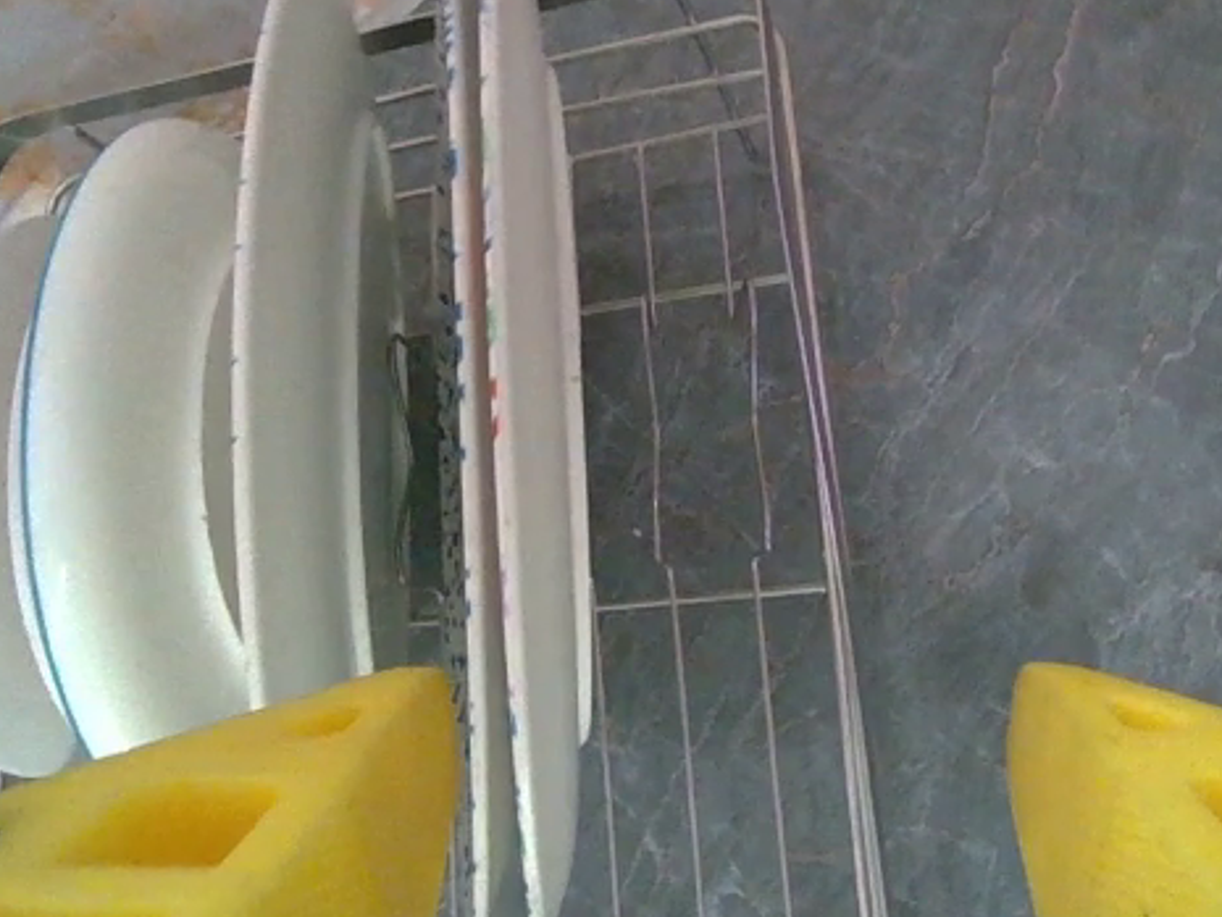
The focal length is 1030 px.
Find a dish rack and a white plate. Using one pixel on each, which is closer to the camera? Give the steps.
Dish rack: pixel (726, 758), depth: about 36.3 cm
White plate: pixel (143, 650), depth: about 23.1 cm
Comparison: 23.1 < 36.3
Closer: white plate
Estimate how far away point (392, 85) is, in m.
0.454
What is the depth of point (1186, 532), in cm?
33.8
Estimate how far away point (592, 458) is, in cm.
40.0
